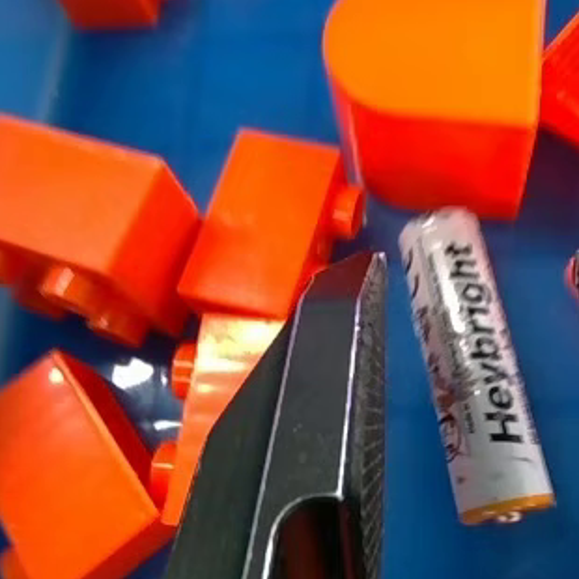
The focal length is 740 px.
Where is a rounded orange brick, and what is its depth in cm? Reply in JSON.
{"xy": [437, 77], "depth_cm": 12.6}
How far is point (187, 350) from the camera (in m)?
0.129
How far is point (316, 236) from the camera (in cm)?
13.3
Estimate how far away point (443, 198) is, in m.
0.146
